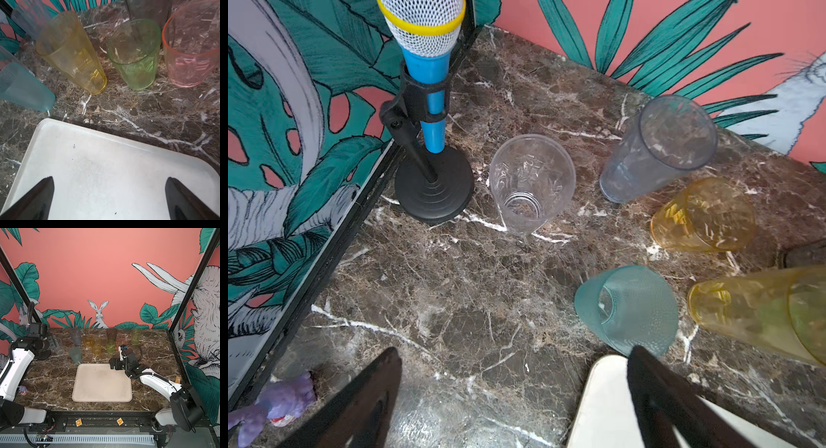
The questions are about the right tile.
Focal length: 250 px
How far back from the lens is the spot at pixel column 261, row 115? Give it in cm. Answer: 22.2 cm
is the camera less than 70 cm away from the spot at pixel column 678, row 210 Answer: Yes
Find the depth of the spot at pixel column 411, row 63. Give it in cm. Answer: 17.8 cm
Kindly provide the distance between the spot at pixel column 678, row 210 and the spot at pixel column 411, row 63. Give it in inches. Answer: 12.5 in
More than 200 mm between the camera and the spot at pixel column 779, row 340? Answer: Yes
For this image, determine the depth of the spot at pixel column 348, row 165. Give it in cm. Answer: 35.5 cm
